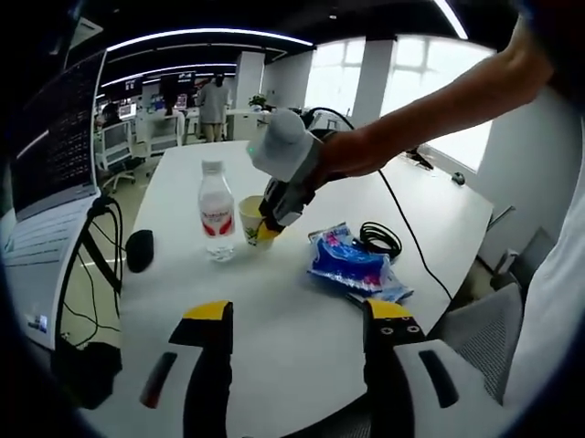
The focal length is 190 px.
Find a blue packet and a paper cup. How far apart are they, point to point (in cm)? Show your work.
Blue packet: pixel (342, 260), depth ≈ 31.3 cm
Paper cup: pixel (250, 216), depth ≈ 28.8 cm
Gap in the image plane ≈ 16.3 cm
Depth gap = 31.3 − 28.8 = 2.5 cm
Distance = √(gap in the image plane² + depth gap²) = √(16.3² + 2.5²) = 16.5 cm
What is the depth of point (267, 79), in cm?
568.5
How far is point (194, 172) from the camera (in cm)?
59.8
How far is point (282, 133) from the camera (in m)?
0.179
